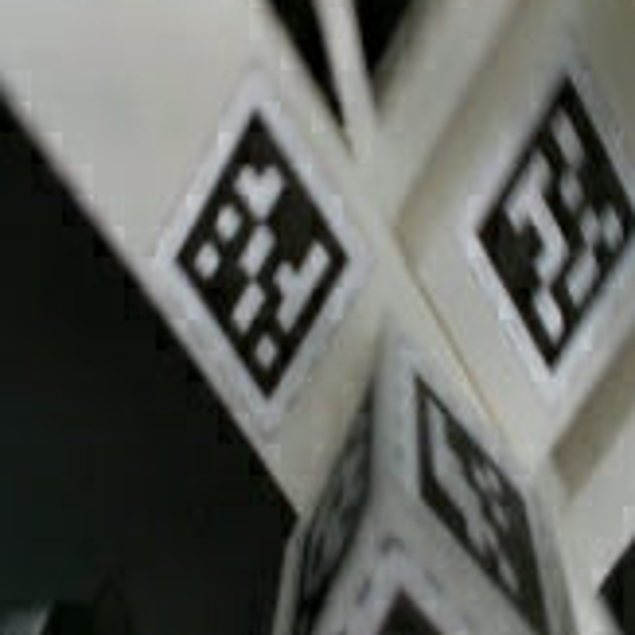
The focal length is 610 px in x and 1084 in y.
Query: The point at (348, 516) is how far from the camera?
Result: Looks like 3.1 inches.
Query: The point at (95, 282) is how far from the camera?
Result: Looks like 7.5 inches.
Query: The point at (492, 543) is how far from the camera?
Result: Looks like 3.1 inches.
Query: The point at (274, 453) is how far from the camera?
Result: Looks like 4.1 inches.
Query: The point at (130, 387) is how far from the camera?
Result: Looks like 7.9 inches.
